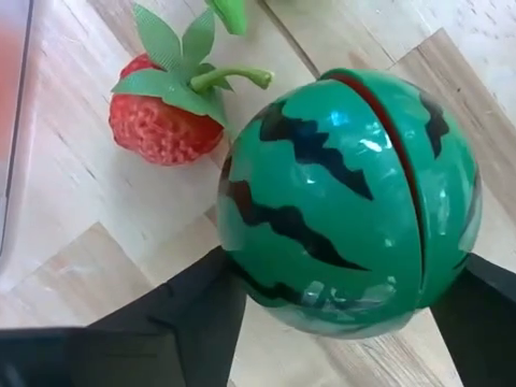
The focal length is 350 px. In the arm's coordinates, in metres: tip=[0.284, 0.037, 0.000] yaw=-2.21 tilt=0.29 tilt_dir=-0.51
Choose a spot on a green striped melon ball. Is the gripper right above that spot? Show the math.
Green striped melon ball: at (339, 194)
Going straight down, the gripper lands at: (343, 249)
Gap right in the picture ≈ -0.003 m
Gap up in the picture ≈ 0.021 m
Picture right, in the arm's axes = (cos(yaw), sin(yaw)) = (cos(-2.21), sin(-2.21)) = (-0.597, -0.803)
Picture up, in the arm's axes = (-sin(yaw), cos(yaw)) = (0.803, -0.597)
Move = gap right * picture right + gap up * picture up = -0.003 * (-0.597, -0.803) + 0.021 * (0.803, -0.597) = (0.019, -0.010) m
Goal = tip + move = (0.284, 0.037) + (0.019, -0.010) = (0.303, 0.027) m
Length of the move = sqrt(0.019^2 + (-0.010)^2) = 0.021 m
Lined up (within 0.02 m)? 0.021 >= 0.02, so no
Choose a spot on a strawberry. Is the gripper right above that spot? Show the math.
Strawberry: at (156, 119)
Going straight down, the gripper lands at: (343, 249)
Gap right in the picture ≈ -0.049 m
Gap up in the picture ≈ 0.038 m
Picture right, in the arm's axes = (cos(yaw), sin(yaw)) = (cos(-2.21), sin(-2.21)) = (-0.597, -0.803)
Picture up, in the arm's axes = (-sin(yaw), cos(yaw)) = (0.803, -0.597)
Move = gap right * picture right + gap up * picture up = -0.049 * (-0.597, -0.803) + 0.038 * (0.803, -0.597) = (0.060, 0.017) m
Goal = tip + move = (0.284, 0.037) + (0.060, 0.017) = (0.344, 0.054) m
Length of the move = sqrt(0.060^2 + 0.017^2) = 0.062 m
Lined up (within 0.02 m)? 0.062 >= 0.02, so no
